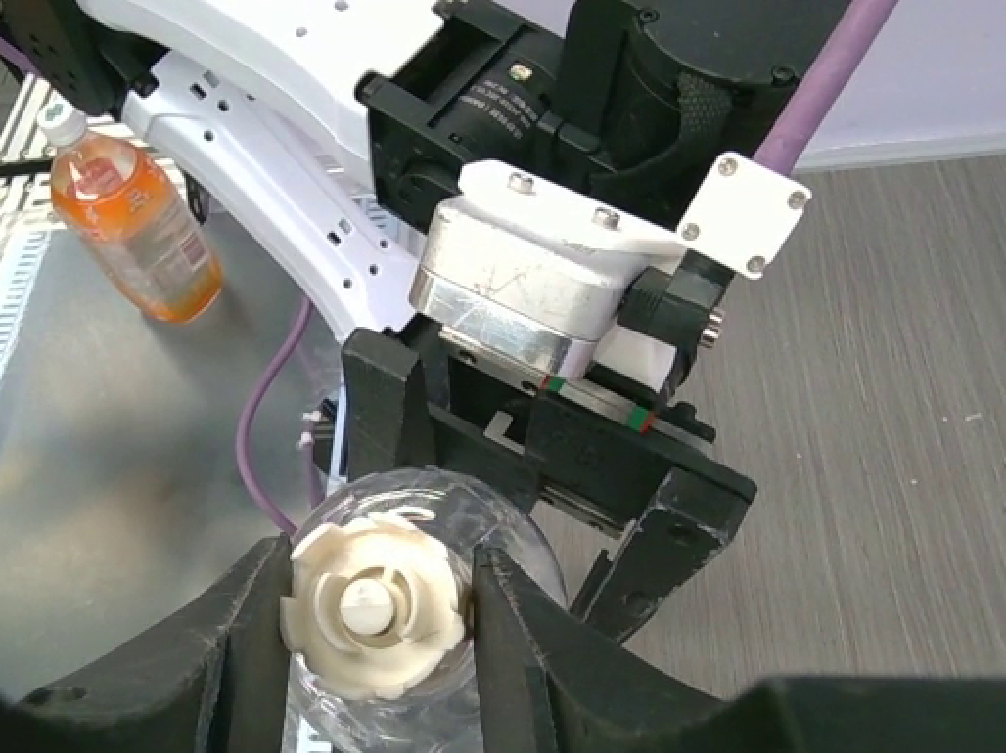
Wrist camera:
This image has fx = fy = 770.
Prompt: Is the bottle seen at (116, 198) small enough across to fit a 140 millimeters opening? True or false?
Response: true

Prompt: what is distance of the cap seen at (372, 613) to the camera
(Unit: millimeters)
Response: 127

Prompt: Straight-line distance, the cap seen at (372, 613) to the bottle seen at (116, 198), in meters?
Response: 0.546

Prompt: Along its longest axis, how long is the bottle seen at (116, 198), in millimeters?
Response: 198

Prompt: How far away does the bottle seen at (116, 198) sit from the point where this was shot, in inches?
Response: 22.7

